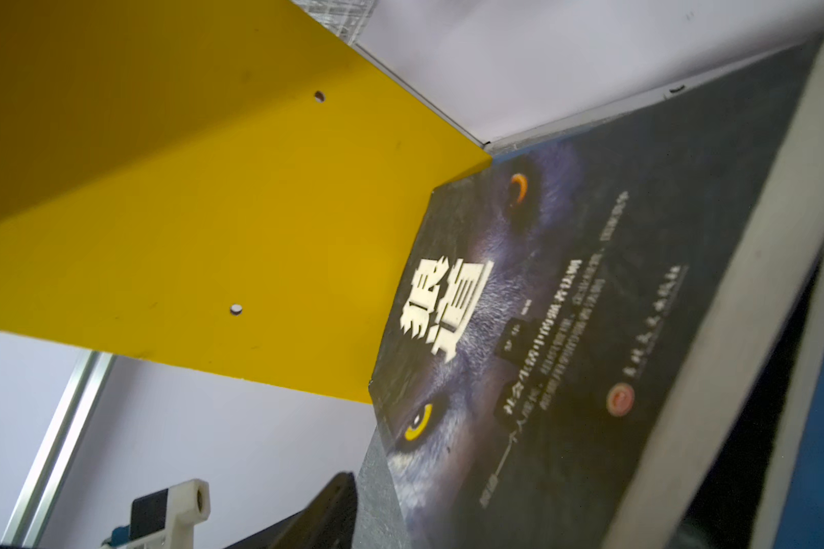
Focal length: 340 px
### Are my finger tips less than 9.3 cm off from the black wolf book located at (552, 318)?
yes

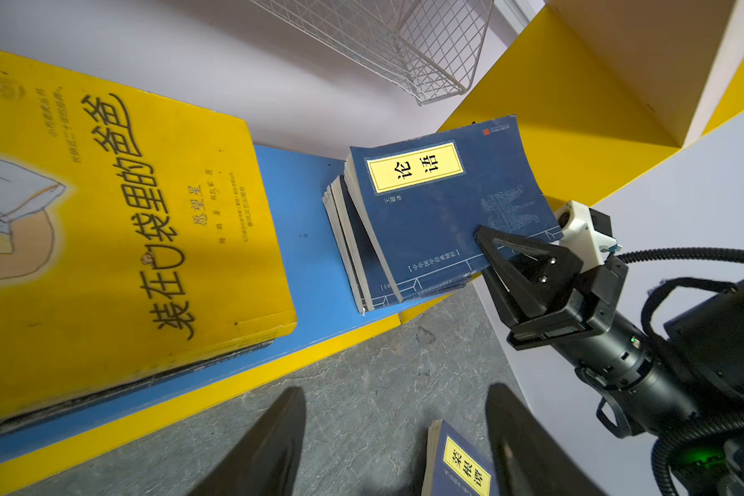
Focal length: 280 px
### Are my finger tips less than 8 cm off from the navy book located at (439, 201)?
no

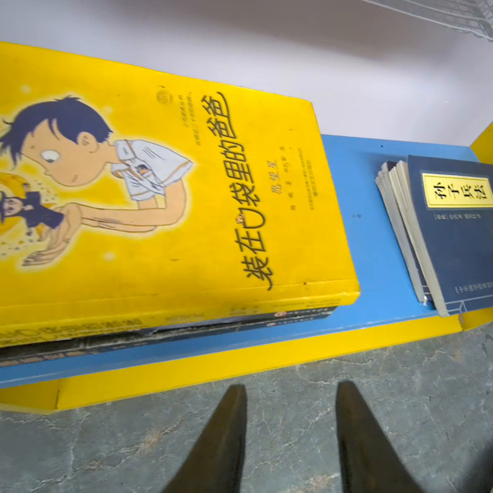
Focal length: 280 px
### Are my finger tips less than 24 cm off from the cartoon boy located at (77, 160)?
yes

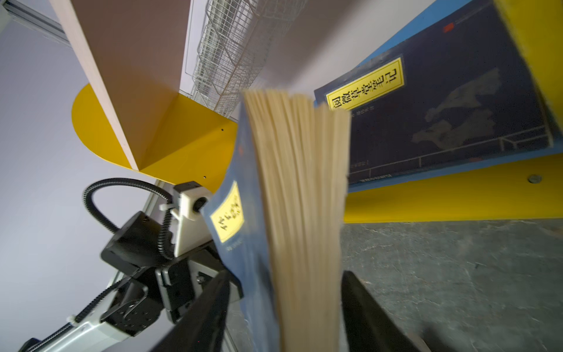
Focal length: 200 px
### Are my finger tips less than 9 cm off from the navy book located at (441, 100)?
no

